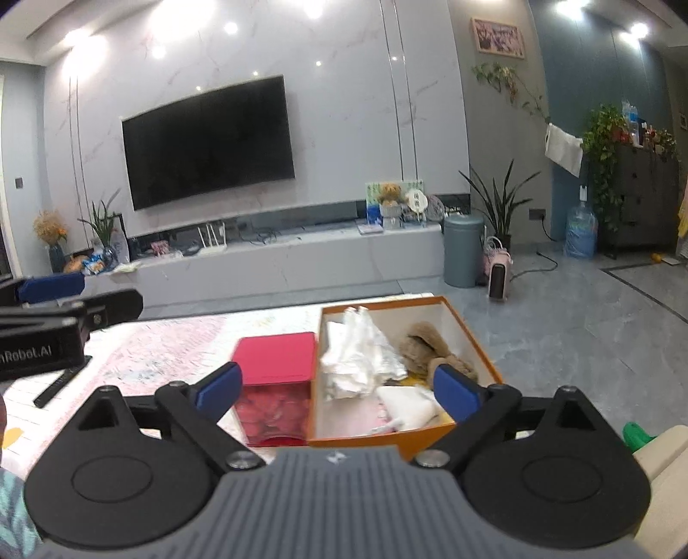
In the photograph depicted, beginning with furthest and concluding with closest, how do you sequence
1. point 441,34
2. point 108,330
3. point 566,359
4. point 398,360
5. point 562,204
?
point 562,204 → point 441,34 → point 566,359 → point 108,330 → point 398,360

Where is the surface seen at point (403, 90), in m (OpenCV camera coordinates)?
(0.400, -1.270, 1.737)

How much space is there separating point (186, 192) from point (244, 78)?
0.832m

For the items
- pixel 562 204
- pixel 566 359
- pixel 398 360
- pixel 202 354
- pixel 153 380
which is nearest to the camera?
pixel 398 360

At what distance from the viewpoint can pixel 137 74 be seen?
155.6 cm

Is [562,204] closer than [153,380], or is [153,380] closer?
[153,380]

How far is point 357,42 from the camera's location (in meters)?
1.602

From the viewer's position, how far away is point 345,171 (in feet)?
6.341

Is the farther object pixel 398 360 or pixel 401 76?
pixel 401 76

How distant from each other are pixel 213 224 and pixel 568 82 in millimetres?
2908

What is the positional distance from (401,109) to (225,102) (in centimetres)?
110.1

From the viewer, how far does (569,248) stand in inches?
79.42

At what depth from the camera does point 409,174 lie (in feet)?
6.405

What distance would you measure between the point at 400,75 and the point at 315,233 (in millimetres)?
1184

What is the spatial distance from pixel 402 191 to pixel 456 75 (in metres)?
0.925

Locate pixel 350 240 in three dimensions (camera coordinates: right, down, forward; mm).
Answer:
(54, -293, 1864)

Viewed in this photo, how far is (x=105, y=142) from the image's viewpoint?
171.4 cm

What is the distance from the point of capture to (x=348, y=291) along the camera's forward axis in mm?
1901

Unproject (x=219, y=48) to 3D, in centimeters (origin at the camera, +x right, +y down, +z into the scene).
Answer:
(-79.8, -158.8, 156.1)

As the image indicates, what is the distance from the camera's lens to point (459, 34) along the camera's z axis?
158.0cm

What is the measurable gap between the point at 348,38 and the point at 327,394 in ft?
6.900

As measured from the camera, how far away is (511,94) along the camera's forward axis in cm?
172.8

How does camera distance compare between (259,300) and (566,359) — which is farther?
(259,300)
